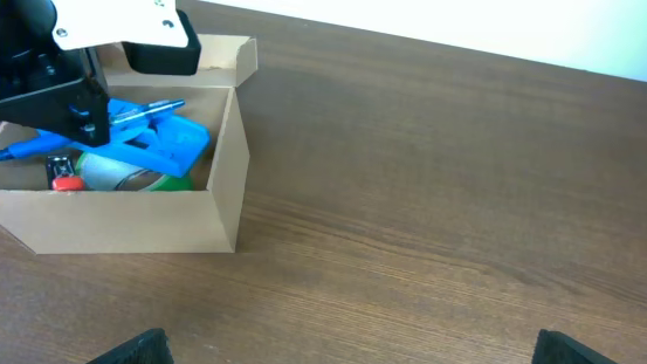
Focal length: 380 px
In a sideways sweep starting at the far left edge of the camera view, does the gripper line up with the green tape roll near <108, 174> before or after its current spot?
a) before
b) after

a

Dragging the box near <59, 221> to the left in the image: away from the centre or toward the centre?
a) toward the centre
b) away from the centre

b

